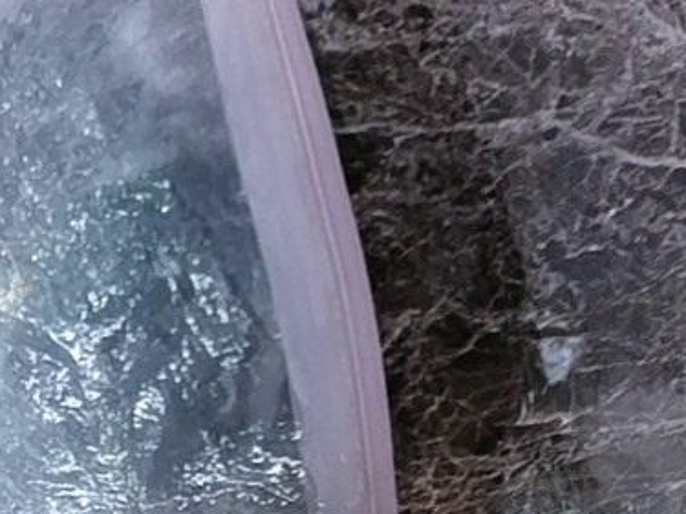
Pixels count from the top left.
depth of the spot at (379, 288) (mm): 102
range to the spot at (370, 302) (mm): 99
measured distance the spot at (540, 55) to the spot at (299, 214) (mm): 48
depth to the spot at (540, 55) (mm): 97
